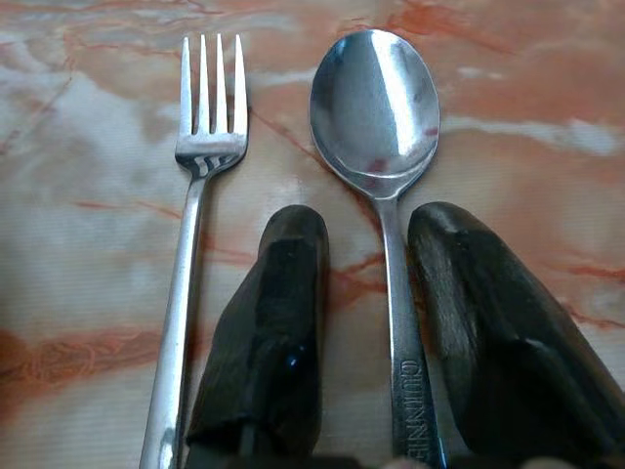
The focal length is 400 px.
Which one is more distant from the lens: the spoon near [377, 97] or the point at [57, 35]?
point at [57, 35]
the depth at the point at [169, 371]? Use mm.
88
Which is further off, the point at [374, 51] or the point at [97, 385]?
point at [374, 51]
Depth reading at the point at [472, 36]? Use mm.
160
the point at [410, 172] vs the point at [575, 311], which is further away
point at [410, 172]
